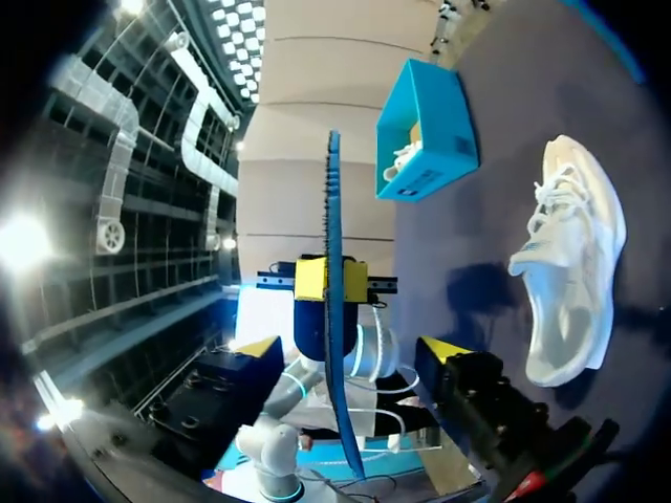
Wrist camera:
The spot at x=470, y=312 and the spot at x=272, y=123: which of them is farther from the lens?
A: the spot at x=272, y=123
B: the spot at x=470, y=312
A: the spot at x=272, y=123
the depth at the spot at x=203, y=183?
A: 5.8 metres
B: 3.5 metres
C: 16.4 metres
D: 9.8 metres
A: 5.8 metres
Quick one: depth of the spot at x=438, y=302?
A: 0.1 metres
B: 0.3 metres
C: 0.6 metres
C: 0.6 metres
